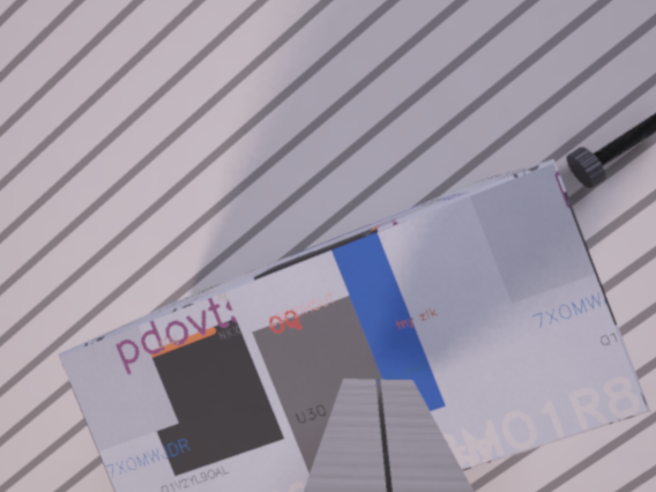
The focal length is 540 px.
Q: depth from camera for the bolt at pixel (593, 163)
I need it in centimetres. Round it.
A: 18 centimetres from the camera.
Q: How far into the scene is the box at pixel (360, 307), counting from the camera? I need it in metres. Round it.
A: Looks like 0.12 metres.
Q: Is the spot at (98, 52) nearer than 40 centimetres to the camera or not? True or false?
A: true
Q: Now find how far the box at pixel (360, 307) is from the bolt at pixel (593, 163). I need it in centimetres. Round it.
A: Around 11 centimetres, point to point.
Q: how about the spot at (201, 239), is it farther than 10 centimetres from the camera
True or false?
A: true
